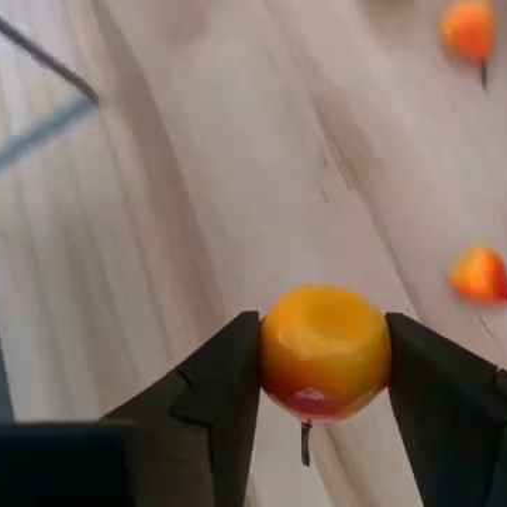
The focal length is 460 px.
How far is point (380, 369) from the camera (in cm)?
9.2
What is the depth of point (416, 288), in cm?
27.2
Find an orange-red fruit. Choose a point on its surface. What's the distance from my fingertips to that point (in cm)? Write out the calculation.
Where the fingertips would meet: pixel (325, 337), depth ≈ 11.0 cm
Orange-red fruit: pixel (324, 328), depth ≈ 9.1 cm
Forward = object depth - fingertip depth = 9.1 - 11.0 = -1.9 cm
Right of the fingertips ≈ -0.2 cm
Down from the fingertips ≈ -0.5 cm
Straight-line distance = sqrt(forward^2 + right^2 + down^2) = sqrt((-1.9)^2 + (-0.2)^2 + (-0.5)^2) = 2.0 cm
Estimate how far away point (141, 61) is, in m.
0.377
